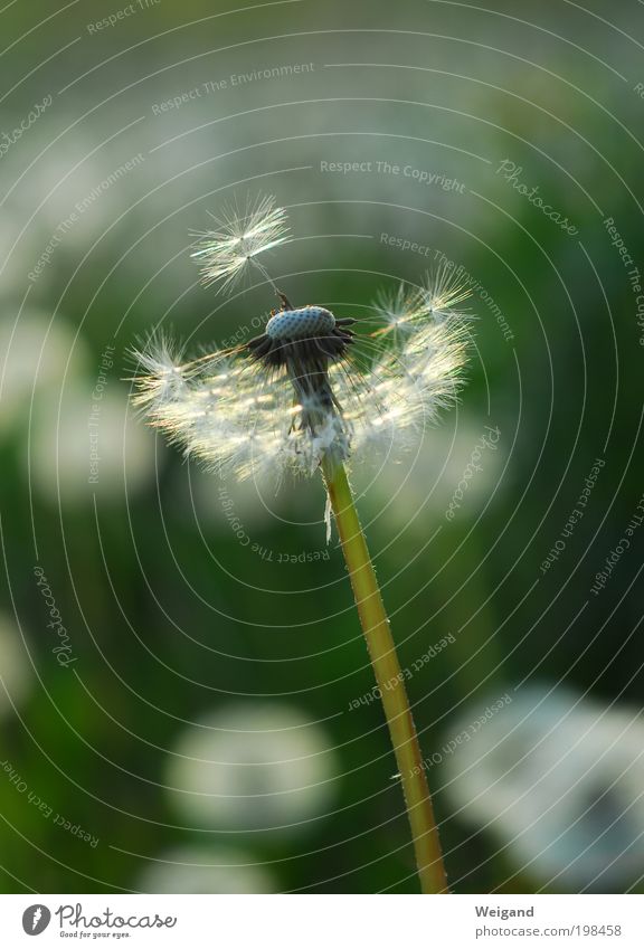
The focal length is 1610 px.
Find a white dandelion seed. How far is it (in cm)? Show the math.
Location: (309, 385)
Endpoints: (150, 420), (465, 347)
Size in the image = √((465 - 150)² + (420 - 347)²) = 323 px
Real size ≈ 4.2 cm
Distance from the camera = focal length · real size / size in the image = 1610 · 4.2 / 323 = 20.9 cm
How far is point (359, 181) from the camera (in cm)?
28.5
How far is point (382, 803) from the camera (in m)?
0.26
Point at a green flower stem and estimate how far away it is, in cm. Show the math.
Location: (389, 681)
Endpoints: (329, 459), (439, 892)
Size in the image = √((439 - 329)² + (892 - 459)²) = 447 px
Real size ≈ 5.1 cm
Distance from the camera = focal length · real size / size in the image = 1610 · 5.1 / 447 = 18.4 cm
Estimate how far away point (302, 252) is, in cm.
28.1
